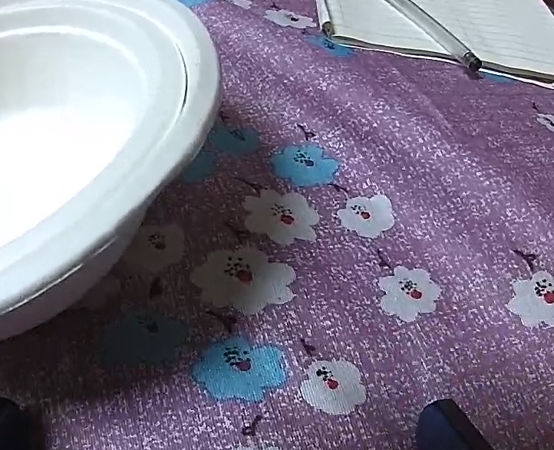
nearer to lens (the pen seen at (406, 1) / the spot at (328, 312)): the spot at (328, 312)
spatial distance the spot at (460, 425) to the pen seen at (406, 1): 23.8 cm
the spot at (31, 172) depth estimate: 14.8 cm
greater camera distance (the spot at (489, 349), the spot at (465, 162)): the spot at (465, 162)
